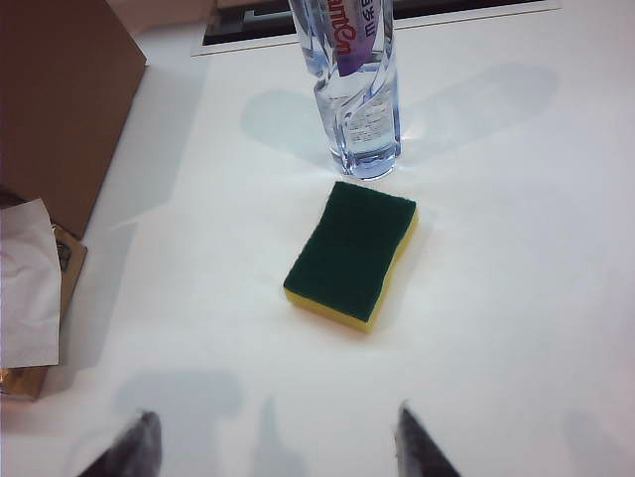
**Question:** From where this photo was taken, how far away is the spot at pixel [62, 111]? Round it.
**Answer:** approx. 0.40 m

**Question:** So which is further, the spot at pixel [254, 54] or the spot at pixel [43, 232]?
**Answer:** the spot at pixel [254, 54]

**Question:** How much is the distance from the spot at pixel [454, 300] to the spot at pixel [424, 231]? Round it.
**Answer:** approx. 0.06 m

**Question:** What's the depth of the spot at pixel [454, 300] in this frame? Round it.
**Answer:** approx. 0.33 m

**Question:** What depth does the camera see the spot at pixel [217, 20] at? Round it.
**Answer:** approx. 0.54 m

